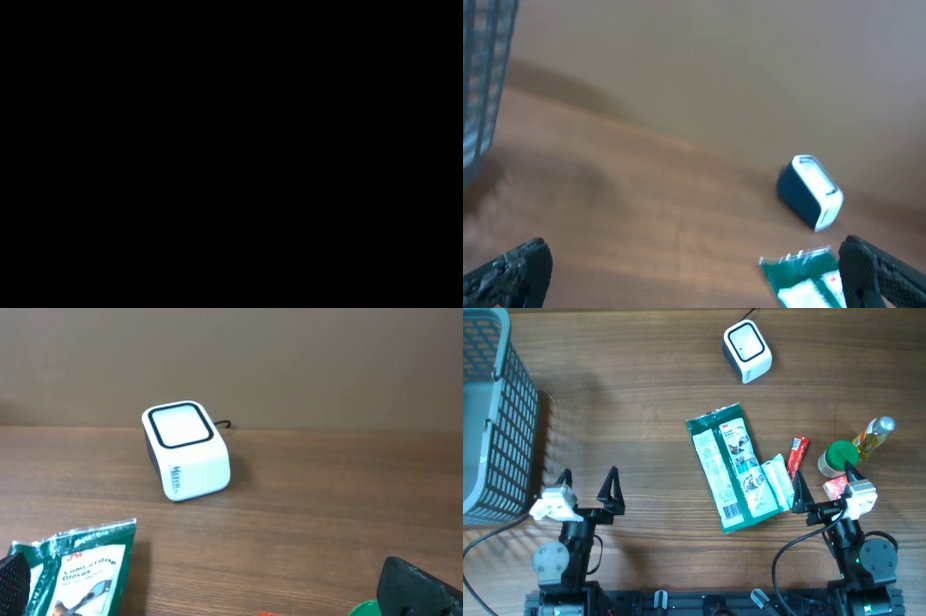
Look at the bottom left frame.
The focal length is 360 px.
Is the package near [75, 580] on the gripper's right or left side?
left
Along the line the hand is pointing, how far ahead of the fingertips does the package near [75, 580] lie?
16.2cm
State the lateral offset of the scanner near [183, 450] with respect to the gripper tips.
left by 2.7cm
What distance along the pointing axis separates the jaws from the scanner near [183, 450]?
32.8cm
